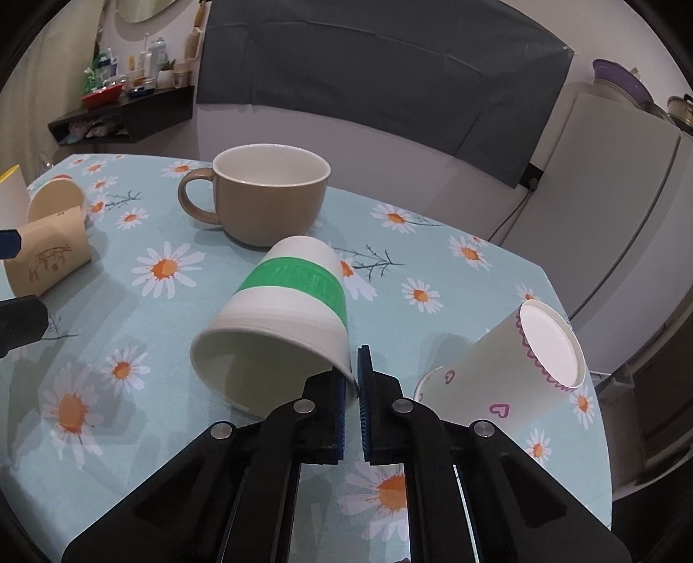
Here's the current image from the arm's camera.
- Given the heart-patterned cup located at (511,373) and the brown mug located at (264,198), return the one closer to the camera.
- The heart-patterned cup.
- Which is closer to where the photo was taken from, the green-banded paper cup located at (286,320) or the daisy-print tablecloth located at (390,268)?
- The green-banded paper cup.
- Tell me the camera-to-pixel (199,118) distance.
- Roughly 70.8 cm.
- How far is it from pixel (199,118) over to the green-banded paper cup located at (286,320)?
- Roughly 100.9 cm.
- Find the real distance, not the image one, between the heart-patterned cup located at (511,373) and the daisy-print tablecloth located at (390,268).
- Roughly 16.3 cm.
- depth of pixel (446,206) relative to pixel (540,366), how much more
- Roughly 75.0 cm.
